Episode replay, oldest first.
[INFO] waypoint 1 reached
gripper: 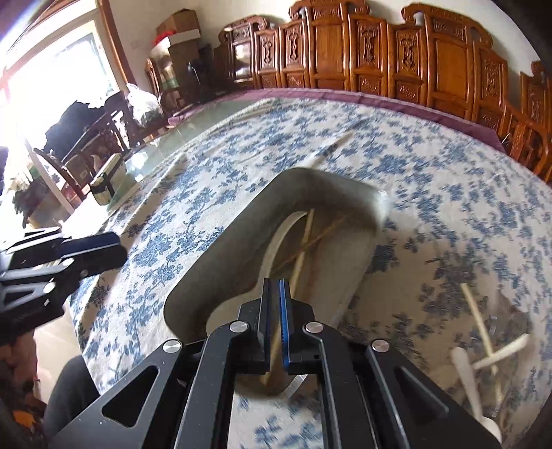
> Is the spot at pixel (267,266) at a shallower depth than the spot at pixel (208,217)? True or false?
true
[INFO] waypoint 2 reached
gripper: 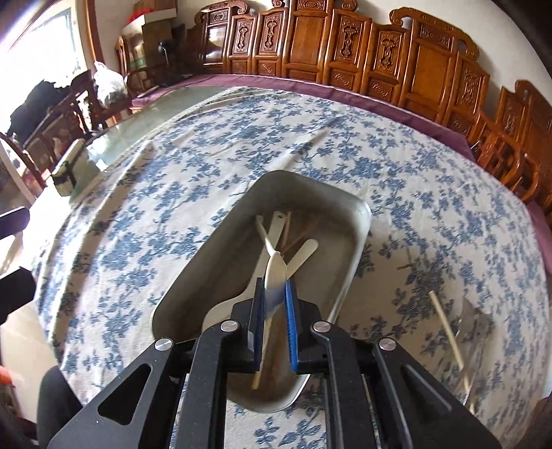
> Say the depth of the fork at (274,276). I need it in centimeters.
around 12.8 cm
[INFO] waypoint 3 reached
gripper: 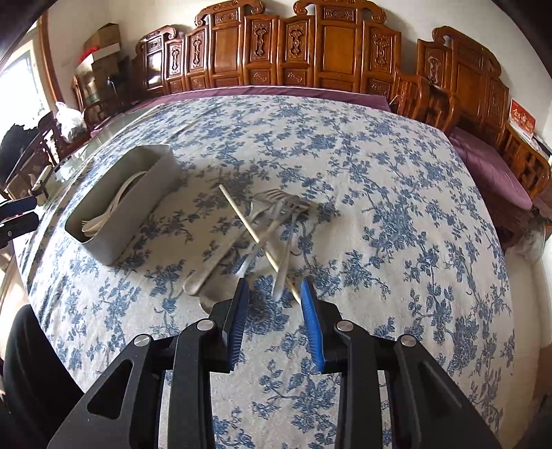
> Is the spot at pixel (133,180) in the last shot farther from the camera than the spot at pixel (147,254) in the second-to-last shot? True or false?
true
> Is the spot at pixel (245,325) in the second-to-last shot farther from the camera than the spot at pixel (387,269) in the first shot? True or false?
false
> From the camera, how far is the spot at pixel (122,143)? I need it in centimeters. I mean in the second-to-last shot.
around 41.6 cm
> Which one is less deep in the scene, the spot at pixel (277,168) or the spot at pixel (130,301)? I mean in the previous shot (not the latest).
the spot at pixel (130,301)
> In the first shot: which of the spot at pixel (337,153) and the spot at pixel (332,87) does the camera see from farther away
the spot at pixel (332,87)
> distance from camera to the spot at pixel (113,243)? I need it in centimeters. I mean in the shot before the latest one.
around 23.7 cm
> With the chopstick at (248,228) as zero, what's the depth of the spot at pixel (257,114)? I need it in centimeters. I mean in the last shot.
around 22.2 cm
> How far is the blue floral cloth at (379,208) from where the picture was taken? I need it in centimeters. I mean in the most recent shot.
around 25.9 cm
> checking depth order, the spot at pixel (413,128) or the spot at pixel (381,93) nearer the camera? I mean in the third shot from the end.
the spot at pixel (413,128)
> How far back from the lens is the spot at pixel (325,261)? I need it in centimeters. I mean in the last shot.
around 21.7 cm
